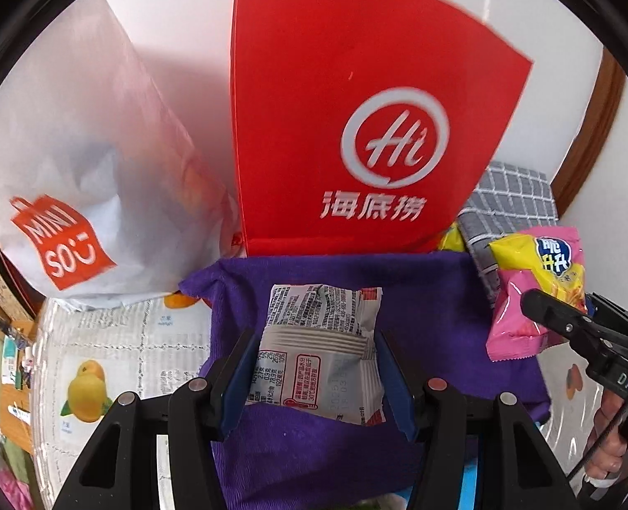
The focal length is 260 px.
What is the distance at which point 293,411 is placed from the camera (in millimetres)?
175

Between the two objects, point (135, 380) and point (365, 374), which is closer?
point (365, 374)

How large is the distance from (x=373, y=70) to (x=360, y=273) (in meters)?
0.184

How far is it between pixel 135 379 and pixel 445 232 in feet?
1.187

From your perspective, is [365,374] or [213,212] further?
[213,212]

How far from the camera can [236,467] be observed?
0.397ft

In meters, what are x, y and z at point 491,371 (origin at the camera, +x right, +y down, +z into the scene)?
(0.195, 0.124, 0.206)

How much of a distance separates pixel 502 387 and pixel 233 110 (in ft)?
1.140

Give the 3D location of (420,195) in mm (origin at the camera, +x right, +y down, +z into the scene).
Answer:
(95, -54, 209)

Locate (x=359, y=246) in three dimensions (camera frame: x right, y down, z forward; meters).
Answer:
(0.046, -0.009, 0.252)

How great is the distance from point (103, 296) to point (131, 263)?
91mm

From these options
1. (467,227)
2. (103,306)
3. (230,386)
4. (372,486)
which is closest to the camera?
(230,386)

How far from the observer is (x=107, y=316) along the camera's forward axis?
0.653 feet

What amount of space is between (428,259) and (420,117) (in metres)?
0.160

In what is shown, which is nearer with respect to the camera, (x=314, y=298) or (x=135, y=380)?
(x=314, y=298)

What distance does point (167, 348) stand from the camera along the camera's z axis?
0.194m

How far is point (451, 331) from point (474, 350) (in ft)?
0.121

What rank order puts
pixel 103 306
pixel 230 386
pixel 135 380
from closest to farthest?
pixel 230 386, pixel 135 380, pixel 103 306

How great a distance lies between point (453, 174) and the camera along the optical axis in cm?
19.4

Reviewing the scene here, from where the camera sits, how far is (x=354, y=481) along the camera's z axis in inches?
5.15

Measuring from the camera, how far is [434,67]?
0.117 metres

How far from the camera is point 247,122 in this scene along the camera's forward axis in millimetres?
137

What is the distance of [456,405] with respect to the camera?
5.9 cm
